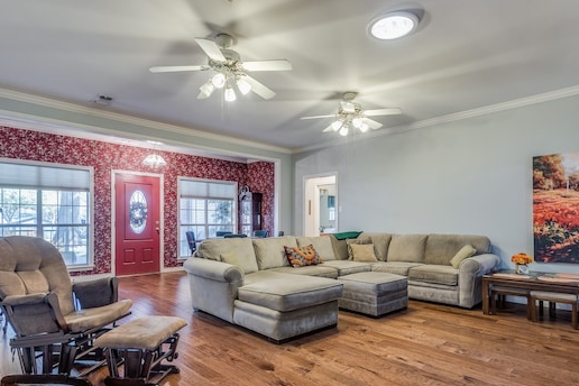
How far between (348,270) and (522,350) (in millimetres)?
2098

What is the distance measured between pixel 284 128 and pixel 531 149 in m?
3.49

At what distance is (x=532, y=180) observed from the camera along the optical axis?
4.39 metres

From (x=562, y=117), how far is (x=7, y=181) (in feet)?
26.6

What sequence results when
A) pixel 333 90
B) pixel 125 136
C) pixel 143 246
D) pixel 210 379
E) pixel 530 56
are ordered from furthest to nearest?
pixel 143 246
pixel 125 136
pixel 333 90
pixel 530 56
pixel 210 379

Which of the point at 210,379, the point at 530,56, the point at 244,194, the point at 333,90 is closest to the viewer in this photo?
the point at 210,379

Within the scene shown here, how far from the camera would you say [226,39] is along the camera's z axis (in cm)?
286

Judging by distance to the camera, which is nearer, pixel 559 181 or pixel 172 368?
pixel 172 368

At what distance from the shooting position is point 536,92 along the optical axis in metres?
4.23

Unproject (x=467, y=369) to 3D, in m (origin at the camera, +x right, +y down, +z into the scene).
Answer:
(1.31, 1.30, 2.46)

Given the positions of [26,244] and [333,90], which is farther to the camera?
[333,90]

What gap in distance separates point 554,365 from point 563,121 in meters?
3.04

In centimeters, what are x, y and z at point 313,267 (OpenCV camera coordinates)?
(32, 101, 451)

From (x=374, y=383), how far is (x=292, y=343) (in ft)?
2.99

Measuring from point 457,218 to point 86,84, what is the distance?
5.16 meters

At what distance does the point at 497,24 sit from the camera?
2.75 meters

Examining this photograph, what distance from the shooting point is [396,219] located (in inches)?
226

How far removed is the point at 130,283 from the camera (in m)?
5.93

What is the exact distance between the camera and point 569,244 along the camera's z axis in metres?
4.06

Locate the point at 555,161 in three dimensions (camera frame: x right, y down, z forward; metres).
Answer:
(3.24, -0.38, 4.21)

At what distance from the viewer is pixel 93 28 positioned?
274 cm

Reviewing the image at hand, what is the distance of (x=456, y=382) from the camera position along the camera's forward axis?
2.28 metres

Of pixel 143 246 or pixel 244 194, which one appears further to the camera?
pixel 244 194
